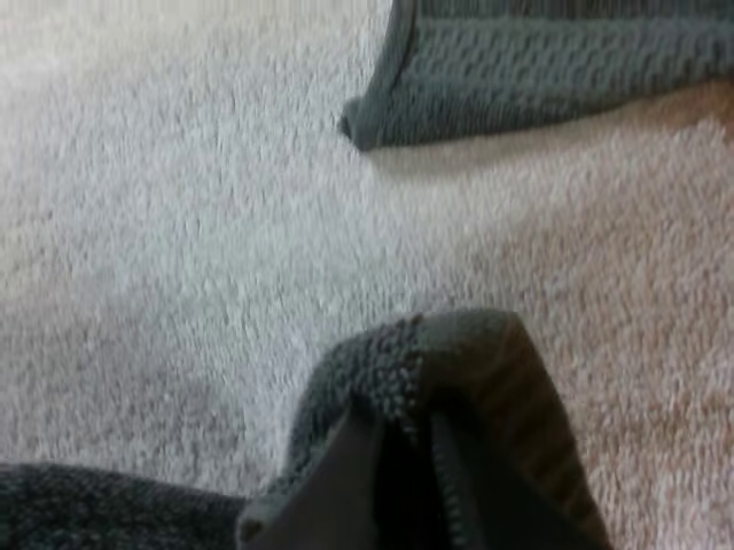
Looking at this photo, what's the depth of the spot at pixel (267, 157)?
About 22.7 centimeters from the camera.
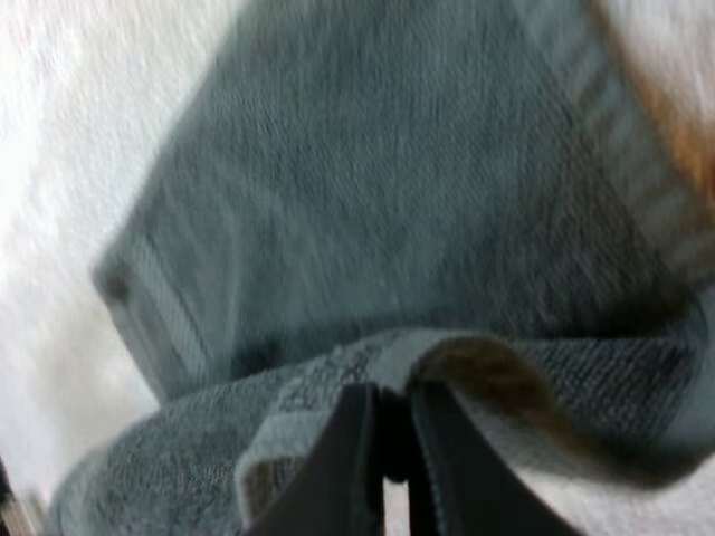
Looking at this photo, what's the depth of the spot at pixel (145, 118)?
About 25.4 centimeters from the camera.
